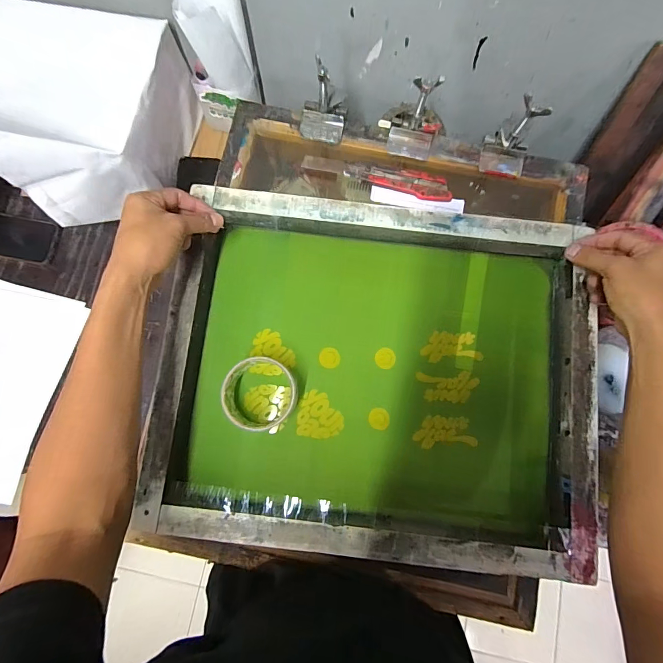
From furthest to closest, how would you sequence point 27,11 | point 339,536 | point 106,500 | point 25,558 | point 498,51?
point 27,11 > point 498,51 > point 339,536 > point 106,500 > point 25,558

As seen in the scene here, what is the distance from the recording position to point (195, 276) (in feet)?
1.485

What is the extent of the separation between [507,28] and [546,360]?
1.400 feet

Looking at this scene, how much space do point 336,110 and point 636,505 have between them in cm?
55.9

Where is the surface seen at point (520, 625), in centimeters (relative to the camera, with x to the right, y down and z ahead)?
(21.9, 33.9, 43.0)

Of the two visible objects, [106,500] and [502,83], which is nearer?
[106,500]

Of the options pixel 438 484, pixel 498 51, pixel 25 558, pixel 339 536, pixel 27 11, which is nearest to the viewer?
pixel 25 558

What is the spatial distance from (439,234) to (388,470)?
29.7 cm

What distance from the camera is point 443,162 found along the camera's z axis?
52.1 centimetres

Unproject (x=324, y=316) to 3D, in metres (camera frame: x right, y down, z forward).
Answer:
(-0.009, -0.019, 0.487)

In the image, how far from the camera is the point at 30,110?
0.605 meters

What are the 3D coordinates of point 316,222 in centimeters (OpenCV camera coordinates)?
(-1.8, -13.7, 46.7)

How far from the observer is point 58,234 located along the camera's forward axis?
66.3 cm

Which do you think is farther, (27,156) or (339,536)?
(27,156)

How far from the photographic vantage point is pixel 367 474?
0.448m

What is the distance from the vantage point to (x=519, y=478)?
17.88 inches

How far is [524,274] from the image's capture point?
1.615ft

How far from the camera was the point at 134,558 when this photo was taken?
1.298m

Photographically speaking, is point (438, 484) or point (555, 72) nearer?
point (438, 484)

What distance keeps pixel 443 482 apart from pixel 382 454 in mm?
80

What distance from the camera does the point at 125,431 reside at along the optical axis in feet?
1.101

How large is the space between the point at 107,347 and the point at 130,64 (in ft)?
2.067

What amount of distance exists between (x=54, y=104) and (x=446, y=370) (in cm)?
76.7
